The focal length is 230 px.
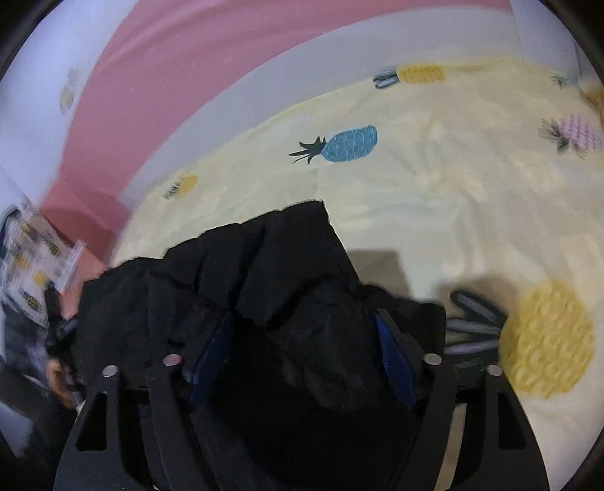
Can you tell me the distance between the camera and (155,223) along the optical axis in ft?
2.131

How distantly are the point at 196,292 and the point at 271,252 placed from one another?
0.056 meters

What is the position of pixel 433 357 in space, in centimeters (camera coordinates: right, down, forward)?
(4.9, 3.6, 6.8)

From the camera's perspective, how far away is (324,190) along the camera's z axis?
33.2 cm

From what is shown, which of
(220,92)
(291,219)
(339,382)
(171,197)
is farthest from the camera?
(171,197)

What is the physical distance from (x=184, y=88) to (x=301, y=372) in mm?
710

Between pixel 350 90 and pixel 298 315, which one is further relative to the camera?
pixel 350 90

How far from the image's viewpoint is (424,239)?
215 mm

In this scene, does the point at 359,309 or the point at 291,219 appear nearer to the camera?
the point at 359,309

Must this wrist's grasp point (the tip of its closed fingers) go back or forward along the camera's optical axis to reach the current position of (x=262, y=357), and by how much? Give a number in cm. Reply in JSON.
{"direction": "back", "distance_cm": 2.3}

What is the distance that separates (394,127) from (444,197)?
0.175 meters

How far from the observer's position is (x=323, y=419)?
0.088 m

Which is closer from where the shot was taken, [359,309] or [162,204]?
[359,309]

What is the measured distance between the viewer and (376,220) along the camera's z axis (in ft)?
0.854

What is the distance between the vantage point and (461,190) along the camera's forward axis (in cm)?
21.5

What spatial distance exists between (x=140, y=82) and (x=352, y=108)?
62.0 cm

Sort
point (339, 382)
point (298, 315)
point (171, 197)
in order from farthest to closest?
point (171, 197), point (298, 315), point (339, 382)

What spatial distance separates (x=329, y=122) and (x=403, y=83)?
19.6 cm

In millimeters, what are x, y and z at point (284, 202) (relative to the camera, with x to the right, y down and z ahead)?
(-20, -84, 362)

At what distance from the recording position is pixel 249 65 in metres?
0.420

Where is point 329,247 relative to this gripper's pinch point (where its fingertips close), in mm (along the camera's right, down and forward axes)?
(17, -41, 1)

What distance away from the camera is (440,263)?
0.192 metres

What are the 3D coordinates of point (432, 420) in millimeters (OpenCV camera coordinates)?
(36, 43, 43)

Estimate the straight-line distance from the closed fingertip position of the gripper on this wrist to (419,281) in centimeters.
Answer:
13.3

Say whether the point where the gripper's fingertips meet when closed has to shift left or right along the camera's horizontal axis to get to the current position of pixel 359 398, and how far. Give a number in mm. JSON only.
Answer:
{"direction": "right", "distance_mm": 27}

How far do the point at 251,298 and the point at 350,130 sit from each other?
37.1 cm

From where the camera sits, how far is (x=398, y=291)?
204 millimetres
